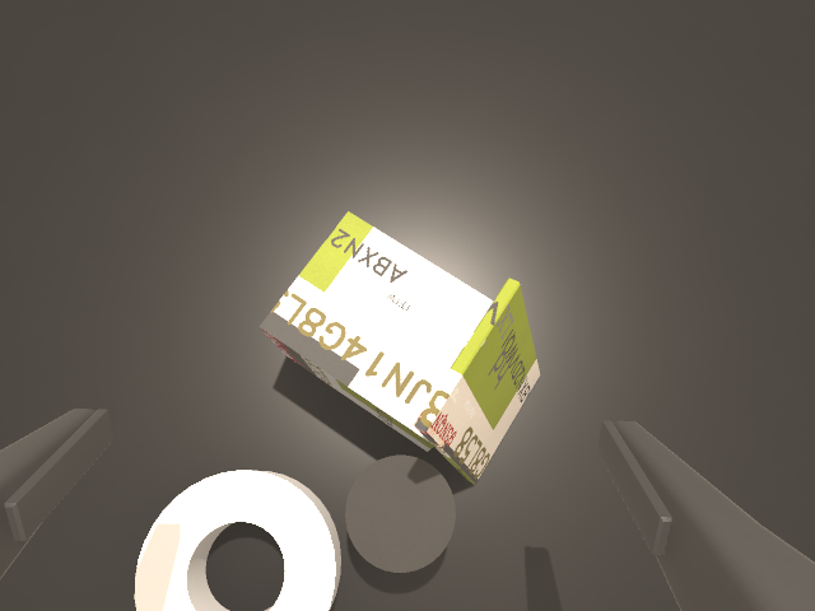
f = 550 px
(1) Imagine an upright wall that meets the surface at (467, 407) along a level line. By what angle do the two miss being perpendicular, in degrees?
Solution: 69
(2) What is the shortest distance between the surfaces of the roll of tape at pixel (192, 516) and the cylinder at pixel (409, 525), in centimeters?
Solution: 0.7
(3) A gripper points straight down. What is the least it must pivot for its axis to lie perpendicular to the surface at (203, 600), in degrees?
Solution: 90
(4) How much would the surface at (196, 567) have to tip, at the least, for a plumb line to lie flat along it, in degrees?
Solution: 0
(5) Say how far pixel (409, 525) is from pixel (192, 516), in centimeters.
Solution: 7.3
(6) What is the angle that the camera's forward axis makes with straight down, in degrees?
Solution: 17
